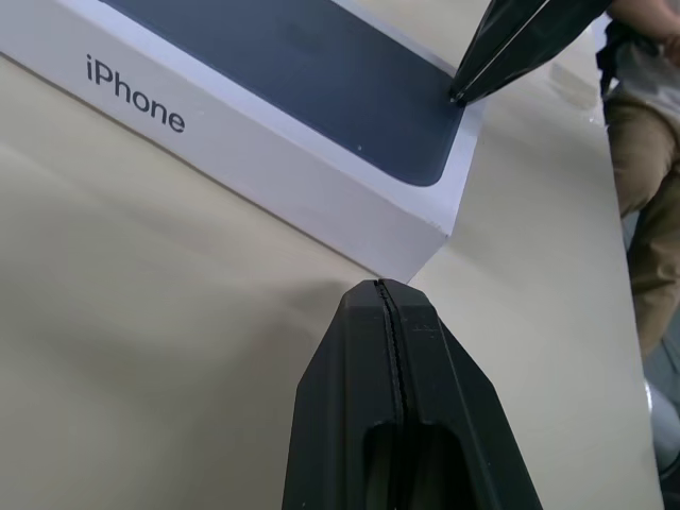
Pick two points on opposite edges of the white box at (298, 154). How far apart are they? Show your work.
Physical span ≈ 10.8 cm
Opposite edges: (69, 92), (460, 198)
Span in pixels = sqrt((460 - 69)^2 + (198 - 92)^2) = 405 px
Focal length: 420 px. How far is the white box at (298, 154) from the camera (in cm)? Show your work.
Depth = focal length * physical span / span in pixels = 420 * 10.8 / 405 = 11.2 cm
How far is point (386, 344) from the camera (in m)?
0.066
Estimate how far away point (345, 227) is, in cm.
11.0
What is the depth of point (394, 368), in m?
0.062
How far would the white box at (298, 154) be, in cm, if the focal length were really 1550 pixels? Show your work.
Depth = focal length * physical span / span in pixels = 1550 * 10.8 / 405 = 41.3 cm
